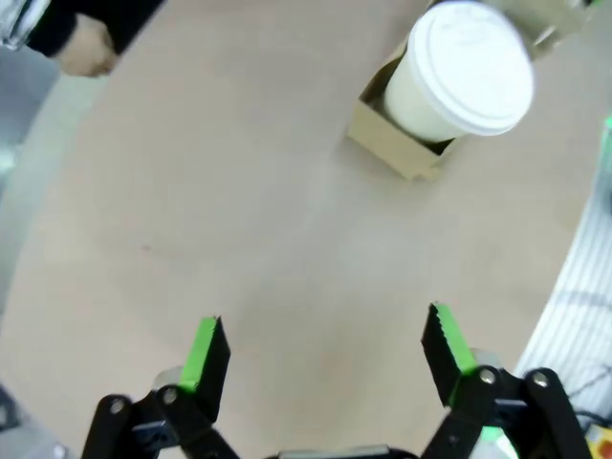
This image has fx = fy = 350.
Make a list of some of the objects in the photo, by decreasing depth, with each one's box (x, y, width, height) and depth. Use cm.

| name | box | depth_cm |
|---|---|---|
| white paper cup | [382, 1, 153, 141] | 16.7 |
| brown cardboard box | [347, 0, 238, 180] | 15.6 |

